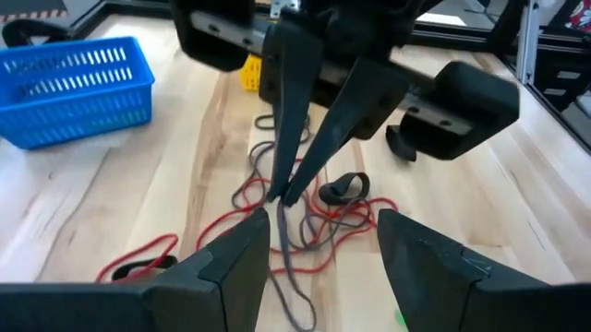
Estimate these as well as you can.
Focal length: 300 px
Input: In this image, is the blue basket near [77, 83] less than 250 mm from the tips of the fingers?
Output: Nope.
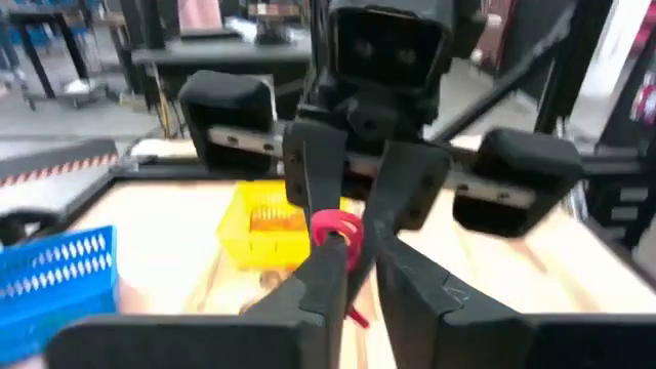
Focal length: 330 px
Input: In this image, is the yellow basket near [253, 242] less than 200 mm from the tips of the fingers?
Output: Nope.
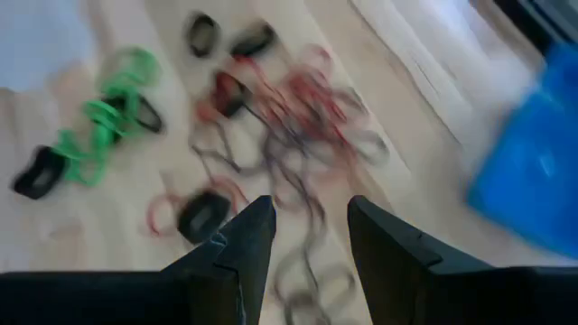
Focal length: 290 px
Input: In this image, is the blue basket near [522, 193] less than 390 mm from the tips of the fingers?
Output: Yep.
